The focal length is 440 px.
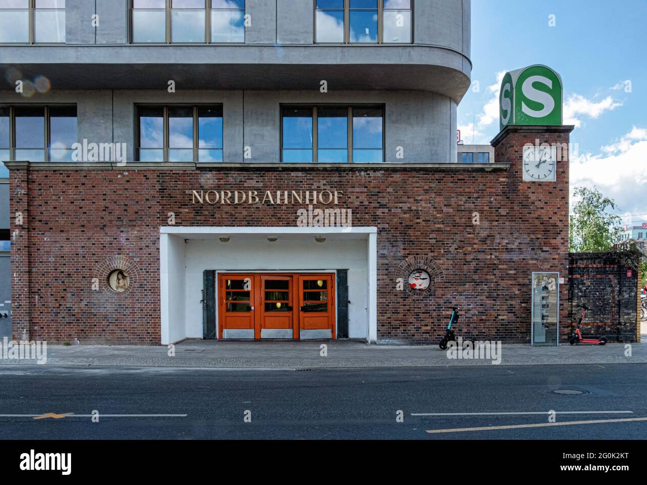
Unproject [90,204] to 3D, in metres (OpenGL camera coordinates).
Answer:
(-7.00, 1.15, -13.22)

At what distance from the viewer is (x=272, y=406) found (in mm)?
7095

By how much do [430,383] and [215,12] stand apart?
13.3 metres

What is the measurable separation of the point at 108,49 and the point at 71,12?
2.00m

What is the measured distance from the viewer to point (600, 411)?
6832mm

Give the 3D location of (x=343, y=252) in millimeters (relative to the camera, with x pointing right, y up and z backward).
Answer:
(683, -332, -14827)

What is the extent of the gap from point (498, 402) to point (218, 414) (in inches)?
180

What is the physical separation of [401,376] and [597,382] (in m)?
3.90

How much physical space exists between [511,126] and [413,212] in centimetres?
402

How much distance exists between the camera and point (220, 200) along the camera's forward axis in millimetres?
13287

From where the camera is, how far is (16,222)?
1305 cm

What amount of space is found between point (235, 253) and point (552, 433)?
434 inches

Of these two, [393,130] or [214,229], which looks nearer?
[214,229]

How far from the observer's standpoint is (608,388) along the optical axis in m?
8.33

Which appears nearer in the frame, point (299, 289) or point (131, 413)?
point (131, 413)

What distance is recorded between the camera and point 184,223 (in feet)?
43.7

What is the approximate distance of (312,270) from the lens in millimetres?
14782

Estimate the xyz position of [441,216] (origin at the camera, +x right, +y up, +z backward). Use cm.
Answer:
(359, 80, -1342)

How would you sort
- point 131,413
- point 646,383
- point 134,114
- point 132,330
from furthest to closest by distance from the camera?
point 134,114
point 132,330
point 646,383
point 131,413

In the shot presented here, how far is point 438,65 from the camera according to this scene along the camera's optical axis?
14267 millimetres

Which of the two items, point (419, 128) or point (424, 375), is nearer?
point (424, 375)

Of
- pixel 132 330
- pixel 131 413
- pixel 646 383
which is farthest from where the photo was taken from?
pixel 132 330

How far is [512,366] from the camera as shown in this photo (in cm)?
1070
